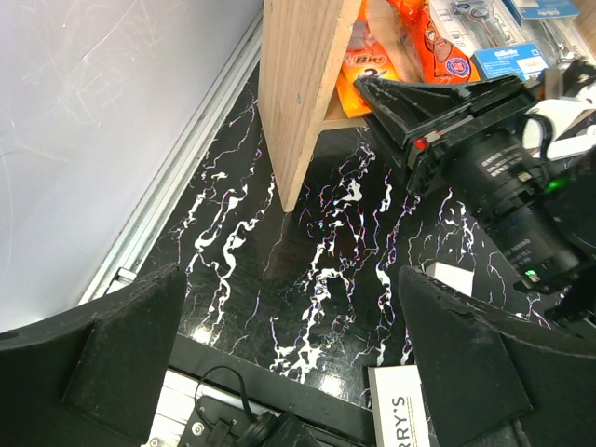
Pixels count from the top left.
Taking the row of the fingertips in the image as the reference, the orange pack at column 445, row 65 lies above it.
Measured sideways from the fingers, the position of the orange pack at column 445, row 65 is 146 mm right.
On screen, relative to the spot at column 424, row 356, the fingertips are higher.
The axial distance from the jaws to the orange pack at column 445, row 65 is 275 mm.
